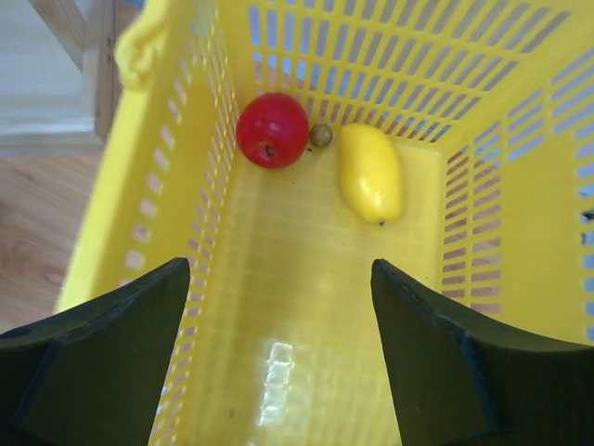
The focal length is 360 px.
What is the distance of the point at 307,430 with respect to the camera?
36.0 cm

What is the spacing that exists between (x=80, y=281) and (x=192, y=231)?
13.4 centimetres

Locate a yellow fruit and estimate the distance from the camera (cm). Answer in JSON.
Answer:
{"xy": [371, 173], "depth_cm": 37.8}

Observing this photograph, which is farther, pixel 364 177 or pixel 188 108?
pixel 364 177

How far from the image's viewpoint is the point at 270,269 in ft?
1.297

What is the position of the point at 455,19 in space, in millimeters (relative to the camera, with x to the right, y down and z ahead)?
(127, -158, 282)

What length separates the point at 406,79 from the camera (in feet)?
1.139

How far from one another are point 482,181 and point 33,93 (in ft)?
1.695

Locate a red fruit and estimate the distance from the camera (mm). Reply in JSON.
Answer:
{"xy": [273, 130], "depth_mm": 362}

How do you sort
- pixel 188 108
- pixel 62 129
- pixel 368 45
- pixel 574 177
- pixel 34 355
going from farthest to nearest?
pixel 62 129, pixel 368 45, pixel 574 177, pixel 188 108, pixel 34 355

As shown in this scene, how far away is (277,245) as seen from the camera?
1.322 feet

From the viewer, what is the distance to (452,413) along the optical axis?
2.99 inches

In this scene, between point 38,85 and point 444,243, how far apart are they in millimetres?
511

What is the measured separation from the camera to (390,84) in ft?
1.170

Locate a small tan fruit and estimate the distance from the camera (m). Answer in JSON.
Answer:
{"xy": [320, 136], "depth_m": 0.422}

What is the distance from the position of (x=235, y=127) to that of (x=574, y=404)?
382 millimetres

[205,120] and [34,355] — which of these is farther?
[205,120]

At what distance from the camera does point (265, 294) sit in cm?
38.8

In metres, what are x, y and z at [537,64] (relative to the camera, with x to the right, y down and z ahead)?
(0.208, -0.133, 0.305)

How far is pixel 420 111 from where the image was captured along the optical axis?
38.9cm
